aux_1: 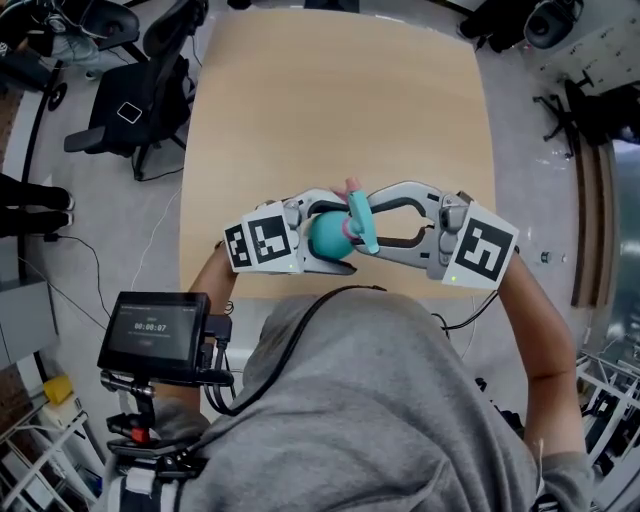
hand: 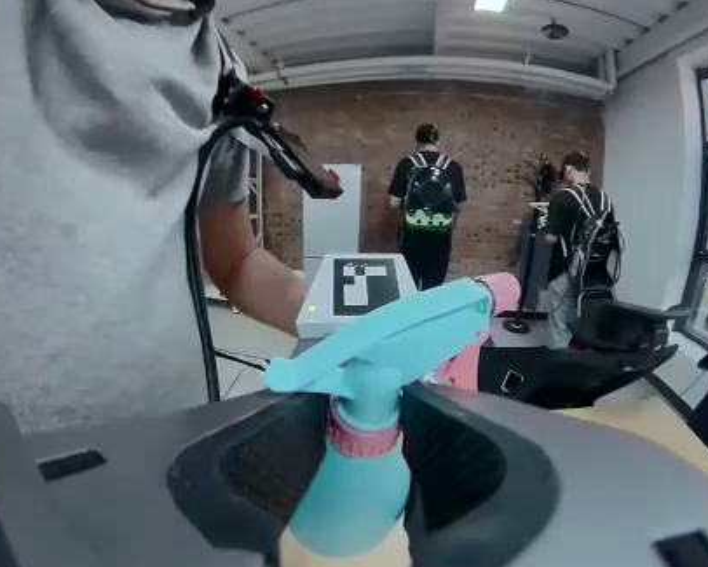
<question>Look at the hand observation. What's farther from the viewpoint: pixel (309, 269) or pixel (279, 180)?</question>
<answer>pixel (279, 180)</answer>
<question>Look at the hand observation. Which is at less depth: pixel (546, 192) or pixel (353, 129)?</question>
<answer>pixel (546, 192)</answer>
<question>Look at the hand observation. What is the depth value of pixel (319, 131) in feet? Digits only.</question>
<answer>8.6</answer>
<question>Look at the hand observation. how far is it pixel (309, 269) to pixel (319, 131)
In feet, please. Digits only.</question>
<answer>5.1</answer>
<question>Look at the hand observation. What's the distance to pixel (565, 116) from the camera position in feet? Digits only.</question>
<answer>6.4</answer>
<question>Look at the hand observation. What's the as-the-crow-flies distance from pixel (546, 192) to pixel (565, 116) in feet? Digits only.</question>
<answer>3.1</answer>
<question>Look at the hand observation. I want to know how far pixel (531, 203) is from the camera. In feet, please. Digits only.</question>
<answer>7.0</answer>
